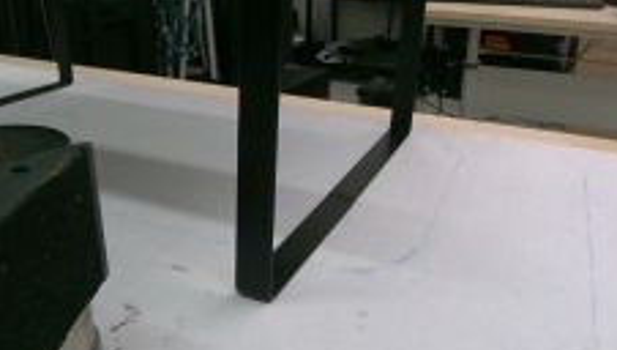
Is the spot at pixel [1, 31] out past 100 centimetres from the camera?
yes
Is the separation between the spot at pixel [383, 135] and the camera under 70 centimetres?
yes
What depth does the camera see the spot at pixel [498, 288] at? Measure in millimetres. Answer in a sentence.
Seen from the camera, the spot at pixel [498, 288] lies at a depth of 237 millimetres.
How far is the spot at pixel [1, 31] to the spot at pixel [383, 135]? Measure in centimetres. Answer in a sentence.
The estimated distance from the spot at pixel [383, 135] to the spot at pixel [1, 31] is 142.4 centimetres.
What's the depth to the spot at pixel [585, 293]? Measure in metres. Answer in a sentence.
In camera coordinates, the spot at pixel [585, 293] has a depth of 0.233 metres.
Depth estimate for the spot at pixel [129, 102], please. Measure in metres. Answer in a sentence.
From the lens, the spot at pixel [129, 102] is about 0.464 metres away.
